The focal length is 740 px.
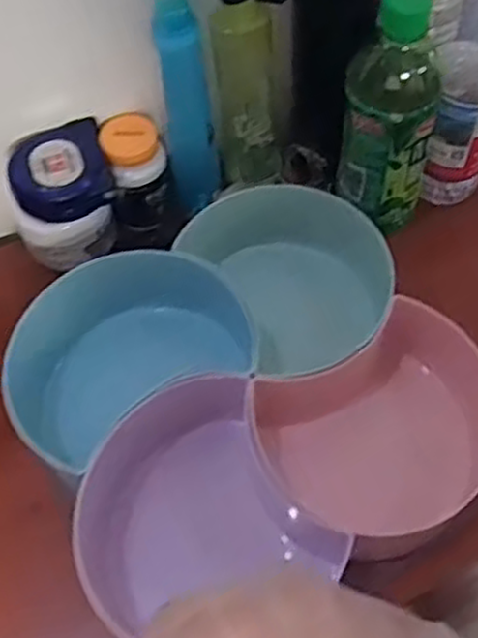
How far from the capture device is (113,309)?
1.722ft

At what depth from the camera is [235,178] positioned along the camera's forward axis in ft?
1.98

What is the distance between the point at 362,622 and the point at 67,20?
449 mm

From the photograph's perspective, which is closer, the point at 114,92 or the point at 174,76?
the point at 174,76

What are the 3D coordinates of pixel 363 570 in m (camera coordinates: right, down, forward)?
(0.076, 0.151, 0.470)

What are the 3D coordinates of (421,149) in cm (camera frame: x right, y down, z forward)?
(12.9, -12.0, 51.0)

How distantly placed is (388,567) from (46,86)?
407 mm

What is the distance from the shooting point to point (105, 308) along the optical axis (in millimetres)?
522

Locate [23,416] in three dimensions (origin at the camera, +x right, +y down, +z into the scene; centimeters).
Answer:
(-13.4, 5.9, 50.3)

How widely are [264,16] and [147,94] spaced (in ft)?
0.41

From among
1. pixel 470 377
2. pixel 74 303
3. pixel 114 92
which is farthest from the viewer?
pixel 114 92

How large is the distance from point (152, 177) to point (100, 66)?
0.304 ft

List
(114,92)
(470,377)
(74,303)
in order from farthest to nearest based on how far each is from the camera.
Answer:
(114,92) → (74,303) → (470,377)

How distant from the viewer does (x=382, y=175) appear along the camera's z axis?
0.52 metres

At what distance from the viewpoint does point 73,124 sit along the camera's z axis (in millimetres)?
534

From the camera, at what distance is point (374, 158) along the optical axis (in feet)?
1.66

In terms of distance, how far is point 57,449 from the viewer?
515mm

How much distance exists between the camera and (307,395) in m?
0.53

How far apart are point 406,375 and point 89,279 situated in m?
0.23

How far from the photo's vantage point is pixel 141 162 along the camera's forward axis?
533 millimetres

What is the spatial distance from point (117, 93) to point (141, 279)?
151 mm

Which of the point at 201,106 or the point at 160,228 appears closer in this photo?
the point at 201,106

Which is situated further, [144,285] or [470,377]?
[144,285]
